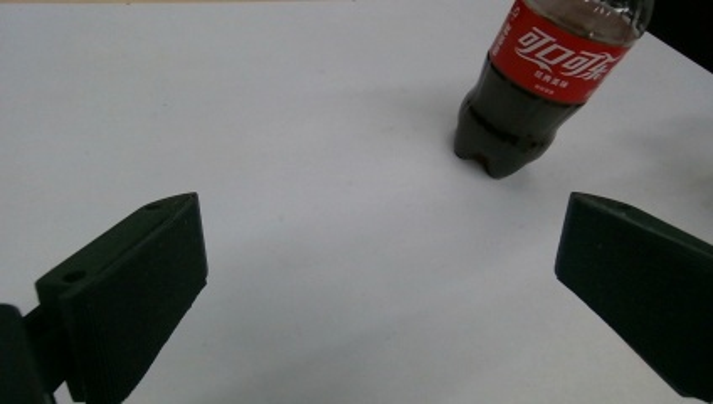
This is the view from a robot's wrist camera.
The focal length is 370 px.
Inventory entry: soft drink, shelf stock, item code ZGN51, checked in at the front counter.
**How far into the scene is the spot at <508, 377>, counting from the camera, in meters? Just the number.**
0.166

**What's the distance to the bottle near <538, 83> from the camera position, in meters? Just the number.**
0.187

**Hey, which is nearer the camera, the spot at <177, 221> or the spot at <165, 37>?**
spot at <177, 221>

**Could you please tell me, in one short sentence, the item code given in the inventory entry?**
The item code is ZGN51.

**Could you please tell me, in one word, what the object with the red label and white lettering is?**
Bottle

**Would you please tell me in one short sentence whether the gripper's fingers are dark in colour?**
Yes, the gripper's fingers are dark.

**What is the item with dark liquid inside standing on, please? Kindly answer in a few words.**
On a white surface

